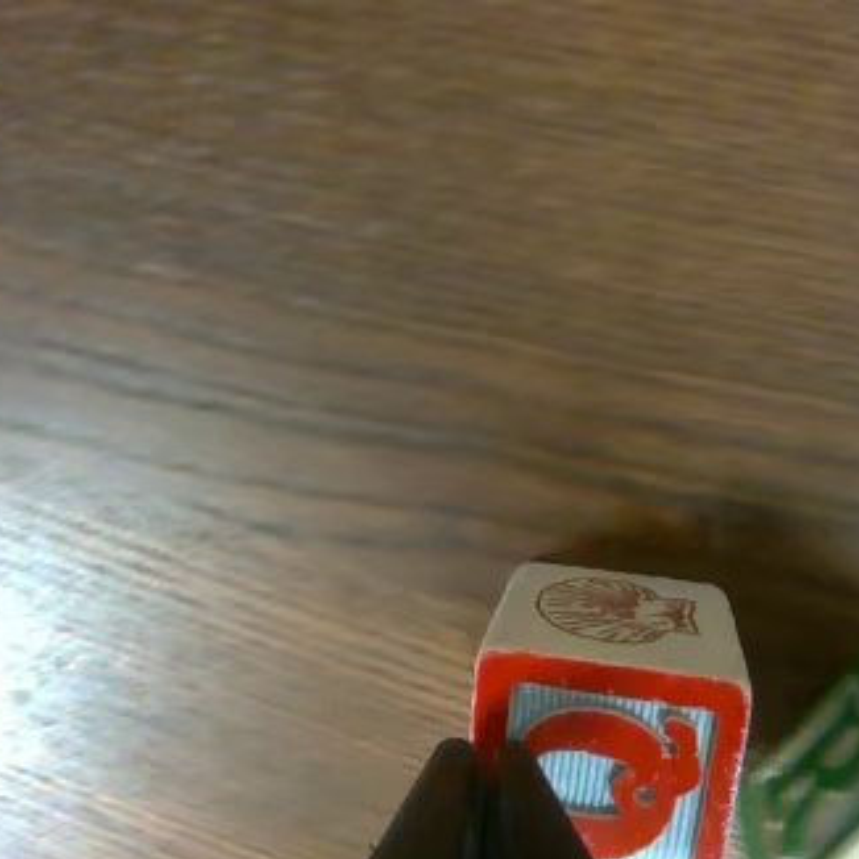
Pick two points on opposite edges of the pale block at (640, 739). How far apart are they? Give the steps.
Real size ≈ 2.9 cm
Edges: (472, 715), (741, 754)
Size in pixels = √((741 − 472)² + (754 − 715)²) = 272 px
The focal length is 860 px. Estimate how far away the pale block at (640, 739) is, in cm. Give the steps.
Depth = focal length × real size / size in pixels = 860 × 2.9 / 272 = 9.2 cm
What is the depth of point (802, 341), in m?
0.110
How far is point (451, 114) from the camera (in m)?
0.112
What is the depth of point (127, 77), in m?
0.119
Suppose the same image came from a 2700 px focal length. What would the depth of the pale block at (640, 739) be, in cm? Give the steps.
Depth = focal length × real size / size in pixels = 2700 × 2.9 / 272 = 28.8 cm
